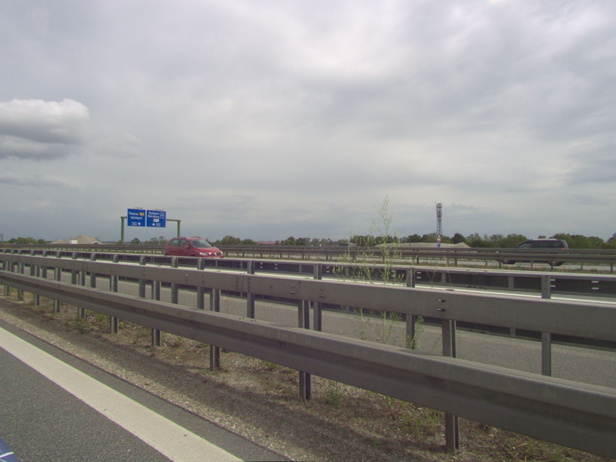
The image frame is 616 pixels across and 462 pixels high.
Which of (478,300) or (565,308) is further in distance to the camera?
(478,300)

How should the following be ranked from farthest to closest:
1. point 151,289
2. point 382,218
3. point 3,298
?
1. point 151,289
2. point 3,298
3. point 382,218

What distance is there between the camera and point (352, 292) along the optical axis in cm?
1064

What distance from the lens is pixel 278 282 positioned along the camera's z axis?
507 inches

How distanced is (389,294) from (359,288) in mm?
1234

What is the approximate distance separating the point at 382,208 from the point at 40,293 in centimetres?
1042

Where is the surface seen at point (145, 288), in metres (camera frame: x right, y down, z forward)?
(-4.96, 1.71, 11.35)

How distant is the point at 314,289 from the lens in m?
11.2

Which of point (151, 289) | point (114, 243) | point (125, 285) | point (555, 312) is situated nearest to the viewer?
point (555, 312)

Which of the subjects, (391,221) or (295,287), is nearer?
(391,221)

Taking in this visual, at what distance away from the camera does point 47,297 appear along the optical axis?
9433mm

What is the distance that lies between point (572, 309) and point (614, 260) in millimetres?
10516

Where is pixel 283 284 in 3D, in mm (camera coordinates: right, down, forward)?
(-817, 1694, 12574)

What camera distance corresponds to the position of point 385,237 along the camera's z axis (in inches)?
159

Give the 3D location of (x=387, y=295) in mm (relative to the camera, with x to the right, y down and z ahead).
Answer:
(2039, 1630, 10166)

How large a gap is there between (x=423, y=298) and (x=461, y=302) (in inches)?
33.5

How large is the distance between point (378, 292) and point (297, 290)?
2248 mm

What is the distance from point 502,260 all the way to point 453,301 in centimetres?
1106

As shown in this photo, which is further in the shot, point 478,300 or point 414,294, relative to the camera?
point 414,294

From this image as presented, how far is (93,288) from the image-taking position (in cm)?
1090

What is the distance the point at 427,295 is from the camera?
1005 centimetres

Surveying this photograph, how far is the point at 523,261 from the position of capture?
2015cm

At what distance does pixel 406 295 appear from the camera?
1024 centimetres
